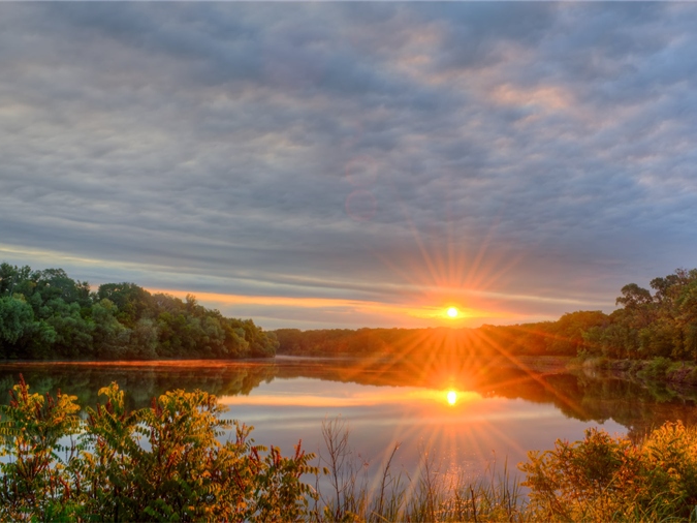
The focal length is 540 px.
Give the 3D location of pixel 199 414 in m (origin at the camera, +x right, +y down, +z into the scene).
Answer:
(-1.28, 1.33, 4.86)

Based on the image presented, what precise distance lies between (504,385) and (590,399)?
39.7ft

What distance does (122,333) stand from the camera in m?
70.2

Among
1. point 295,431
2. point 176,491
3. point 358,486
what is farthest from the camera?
point 295,431

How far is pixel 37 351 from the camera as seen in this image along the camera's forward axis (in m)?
59.8

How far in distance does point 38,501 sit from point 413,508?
469cm

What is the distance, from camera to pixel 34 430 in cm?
494

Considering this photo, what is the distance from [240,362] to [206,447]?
77092 millimetres

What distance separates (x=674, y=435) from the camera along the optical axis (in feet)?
24.9

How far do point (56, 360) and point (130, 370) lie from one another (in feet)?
48.3

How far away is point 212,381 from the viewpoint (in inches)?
1576

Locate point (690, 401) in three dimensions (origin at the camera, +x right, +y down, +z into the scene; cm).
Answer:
(2186, 895, 3309)

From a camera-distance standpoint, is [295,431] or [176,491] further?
[295,431]

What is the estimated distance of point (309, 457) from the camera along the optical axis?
5024 mm

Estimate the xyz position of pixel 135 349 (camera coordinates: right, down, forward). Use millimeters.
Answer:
(-27216, 11380, 72736)

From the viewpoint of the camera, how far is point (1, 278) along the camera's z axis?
7109 centimetres

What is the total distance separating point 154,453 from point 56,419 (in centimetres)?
104

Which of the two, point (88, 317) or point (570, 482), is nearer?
point (570, 482)

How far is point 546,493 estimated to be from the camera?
23.8 feet

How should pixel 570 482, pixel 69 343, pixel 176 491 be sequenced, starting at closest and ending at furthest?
pixel 176 491, pixel 570 482, pixel 69 343

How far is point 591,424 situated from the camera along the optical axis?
76.0ft

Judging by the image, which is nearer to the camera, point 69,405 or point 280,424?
point 69,405

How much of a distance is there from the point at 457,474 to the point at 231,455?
9412 millimetres
